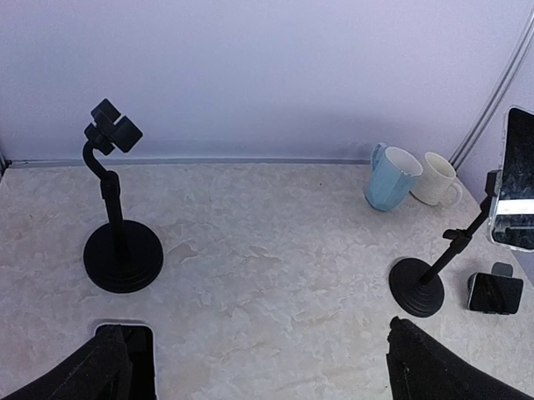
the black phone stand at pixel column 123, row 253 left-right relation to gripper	left
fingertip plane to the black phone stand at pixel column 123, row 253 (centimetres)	24
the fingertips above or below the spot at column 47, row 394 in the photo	above
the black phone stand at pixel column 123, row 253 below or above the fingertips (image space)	above
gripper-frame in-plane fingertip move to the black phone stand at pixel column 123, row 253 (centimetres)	left: 17 and down: 16
